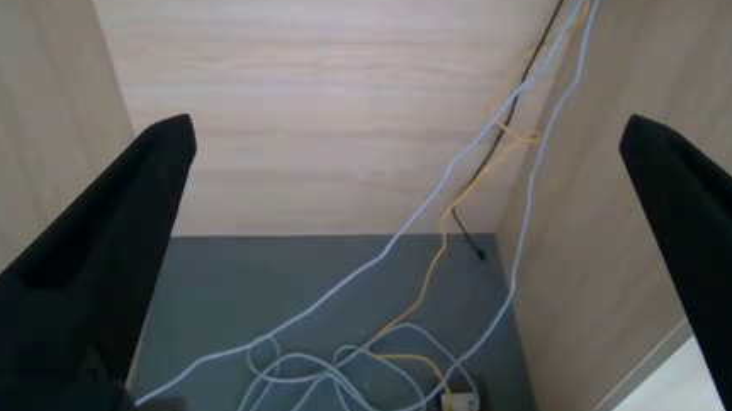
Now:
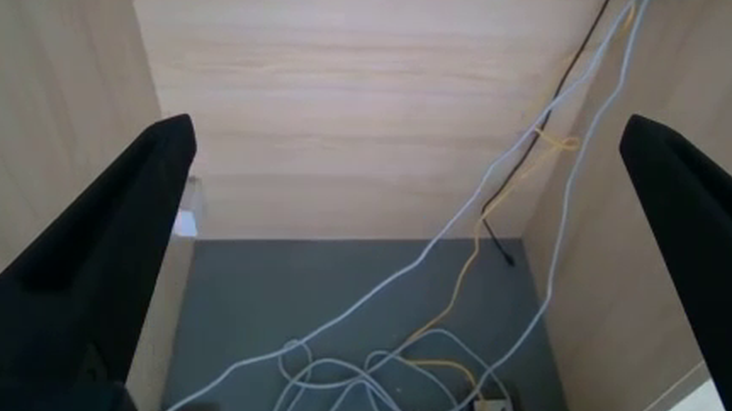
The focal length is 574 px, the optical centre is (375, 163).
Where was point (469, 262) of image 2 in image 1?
[437, 256]
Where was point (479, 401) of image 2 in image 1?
[446, 394]
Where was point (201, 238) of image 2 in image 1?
[172, 236]
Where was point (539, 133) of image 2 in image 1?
[503, 127]
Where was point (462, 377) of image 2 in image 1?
[429, 371]
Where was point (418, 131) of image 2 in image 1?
[384, 126]
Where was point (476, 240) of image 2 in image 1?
[444, 235]
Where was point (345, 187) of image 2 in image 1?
[314, 182]
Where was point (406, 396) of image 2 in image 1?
[374, 390]
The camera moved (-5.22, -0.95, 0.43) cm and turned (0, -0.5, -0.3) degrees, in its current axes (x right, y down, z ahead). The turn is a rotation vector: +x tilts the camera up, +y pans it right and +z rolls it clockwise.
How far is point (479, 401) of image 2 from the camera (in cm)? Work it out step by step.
Same point in image 1: (446, 394)
Lens distortion: small
With the camera's turn undone = (446, 394) rotated by (0, 0.5, 0.3) degrees = (450, 395)
Shift in x = 450 − 479 = -29 px
Pixels from centre = 450 − 375 = 75 px
Depth = (focal length × move right − pixels from centre × move ahead) ÷ shift = (574 × (-5.22) − 75 × 0.43) ÷ (-29) = (-2996.28 − 32.25) ÷ (-29) = -3028.53 ÷ (-29) = 104.4 cm
